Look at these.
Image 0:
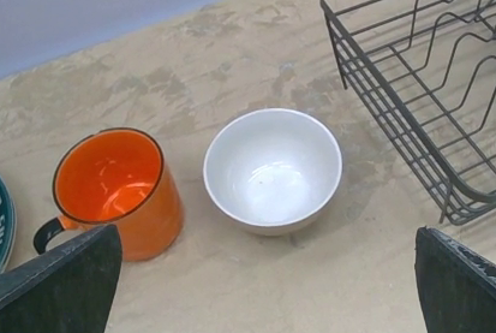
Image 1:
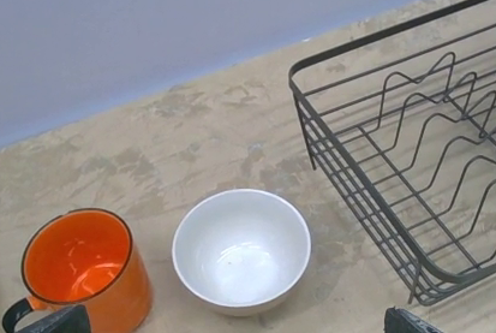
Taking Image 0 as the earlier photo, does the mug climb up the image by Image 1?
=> no
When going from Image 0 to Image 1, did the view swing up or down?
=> up
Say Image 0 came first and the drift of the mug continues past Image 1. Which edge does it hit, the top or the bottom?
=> the bottom
